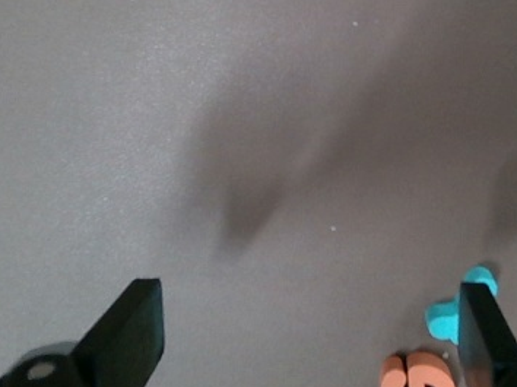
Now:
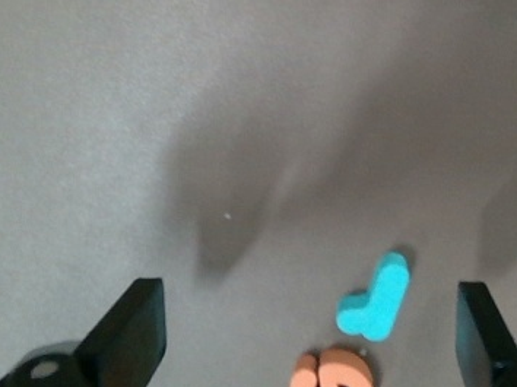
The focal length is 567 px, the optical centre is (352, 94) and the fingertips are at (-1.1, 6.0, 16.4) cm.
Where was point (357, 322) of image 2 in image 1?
[447, 328]
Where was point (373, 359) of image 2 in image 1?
[452, 362]
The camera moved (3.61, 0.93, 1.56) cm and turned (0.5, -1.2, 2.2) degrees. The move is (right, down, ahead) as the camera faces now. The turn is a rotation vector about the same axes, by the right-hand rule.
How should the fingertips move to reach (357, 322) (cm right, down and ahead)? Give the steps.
In image 1: (447, 328)
Lens distortion: small
Without the rotation = (447, 328) rotated by (-0.5, 1.2, -2.2) degrees = (469, 331)
Shift in x = 469 - 357 = 112 px
Pixels from centre = 469 - 352 = 117 px
Depth = (focal length · move right - pixels from centre · move ahead) / shift = (567 · 3.61 - 117 · 1.56) / 112 = (2046.87 - 182.52) / 112 = 1864.35 / 112 = 16.6 cm
Right of the camera = (x - centre x) · depth / focal length = (357 - 352) · 16.6 / 567 = 0.1 cm
Down from the camera = (y - centre y) · depth / focal length = (322 - 94) · 16.6 / 567 = 6.7 cm
From the fingertips = (right, down, depth) - fingertips = (0.1, 6.7, 16.6) - (-1.1, 6.0, 16.4) = (1.2, 0.7, 0.2) cm
Between the fingers? yes
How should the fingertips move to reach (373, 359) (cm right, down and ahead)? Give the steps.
In image 1: (452, 362)
Lens distortion: small
Without the rotation = (452, 362) rotated by (-0.5, 1.2, -2.2) degrees = (475, 365)
Shift in x = 475 - 373 = 102 px
Pixels from centre = 475 - 352 = 123 px
Depth = (focal length · move right - pixels from centre · move ahead) / shift = (567 · 3.61 - 123 · 1.56) / 102 = (2046.87 - 191.88) / 102 = 1854.99 / 102 = 18.2 cm
Right of the camera = (x - centre x) · depth / focal length = (373 - 352) · 18.2 / 567 = 0.7 cm
Down from the camera = (y - centre y) · depth / focal length = (359 - 94) · 18.2 / 567 = 8.5 cm
From the fingertips = (right, down, depth) - fingertips = (0.7, 8.5, 18.2) - (-1.1, 6.0, 16.4) = (1.8, 2.5, 1.8) cm
Between the fingers? no
